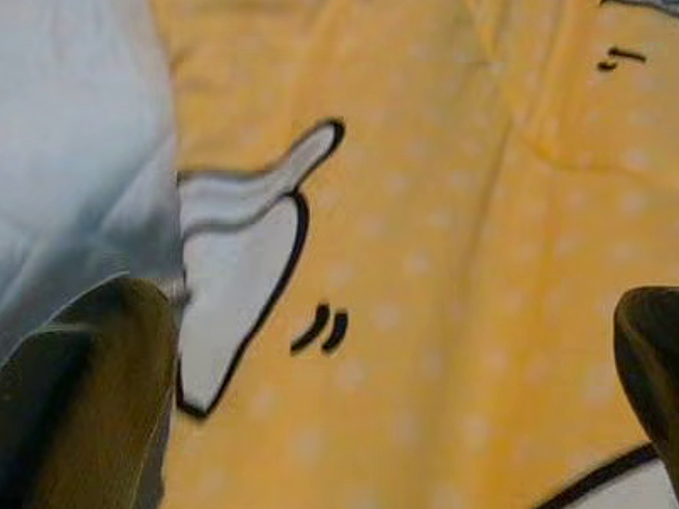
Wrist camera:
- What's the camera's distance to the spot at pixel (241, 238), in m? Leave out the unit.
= 0.302
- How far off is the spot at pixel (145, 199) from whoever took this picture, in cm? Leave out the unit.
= 38.7
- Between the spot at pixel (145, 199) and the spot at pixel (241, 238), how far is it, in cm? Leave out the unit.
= 11.1
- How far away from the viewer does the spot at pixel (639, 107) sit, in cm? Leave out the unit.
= 29.5
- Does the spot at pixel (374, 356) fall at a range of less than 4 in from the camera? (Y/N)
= N
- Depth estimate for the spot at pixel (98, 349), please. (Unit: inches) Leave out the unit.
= 3.0
